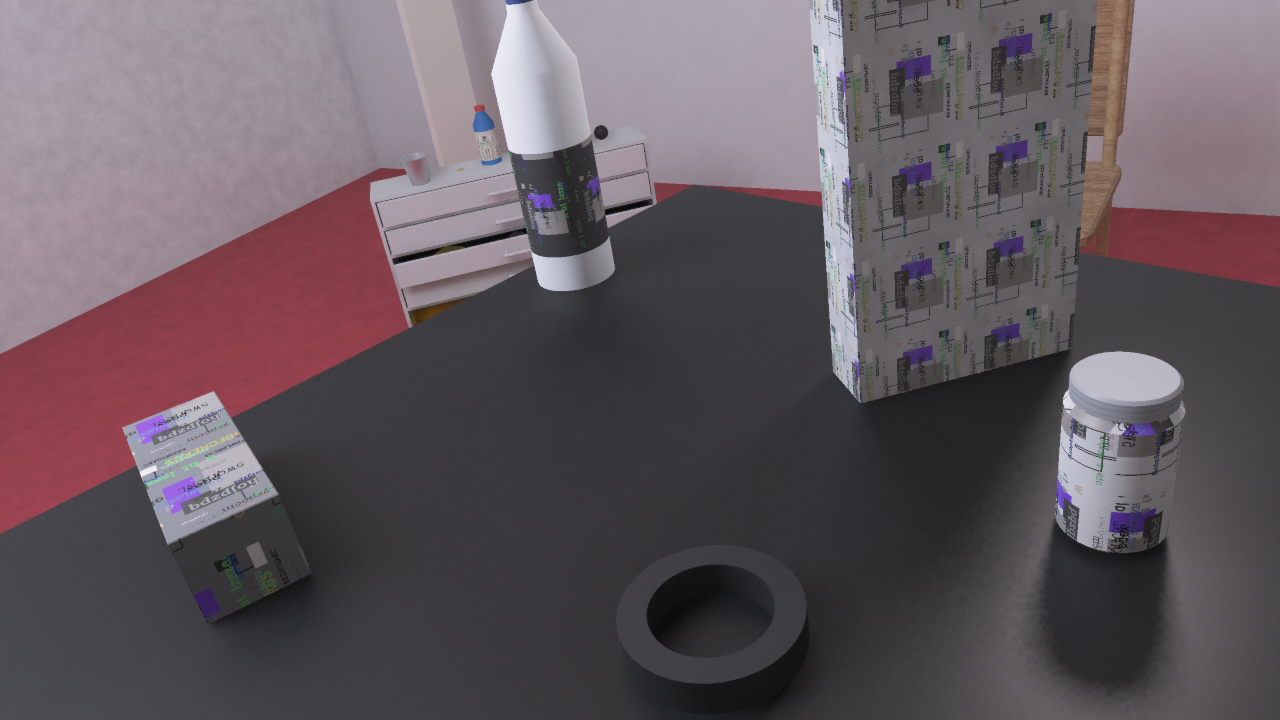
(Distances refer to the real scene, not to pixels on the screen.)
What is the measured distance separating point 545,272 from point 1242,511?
0.683 metres

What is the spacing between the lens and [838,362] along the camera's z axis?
800 millimetres

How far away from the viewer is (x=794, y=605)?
55.8 centimetres

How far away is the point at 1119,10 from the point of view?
191.5 cm

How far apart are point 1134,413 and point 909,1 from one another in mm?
299

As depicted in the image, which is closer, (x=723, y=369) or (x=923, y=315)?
(x=923, y=315)

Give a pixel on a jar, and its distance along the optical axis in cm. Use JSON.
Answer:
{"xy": [1119, 451], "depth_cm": 54.6}

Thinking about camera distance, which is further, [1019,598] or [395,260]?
[395,260]

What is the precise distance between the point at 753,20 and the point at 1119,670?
3.078 m

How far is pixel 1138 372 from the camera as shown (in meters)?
0.556

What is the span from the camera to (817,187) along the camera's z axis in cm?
347.4

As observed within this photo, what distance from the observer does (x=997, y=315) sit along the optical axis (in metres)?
0.762

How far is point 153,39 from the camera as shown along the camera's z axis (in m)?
3.624

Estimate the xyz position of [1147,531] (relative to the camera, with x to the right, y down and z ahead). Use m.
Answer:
(0.301, 0.102, 0.572)

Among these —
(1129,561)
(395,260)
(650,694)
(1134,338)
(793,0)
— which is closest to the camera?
(650,694)

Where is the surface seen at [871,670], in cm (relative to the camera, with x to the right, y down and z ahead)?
(13.0, 17.4, 53.9)

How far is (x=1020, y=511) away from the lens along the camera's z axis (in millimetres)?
634

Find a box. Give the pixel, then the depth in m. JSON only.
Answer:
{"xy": [215, 506], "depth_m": 0.654}

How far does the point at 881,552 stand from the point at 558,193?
53.5cm
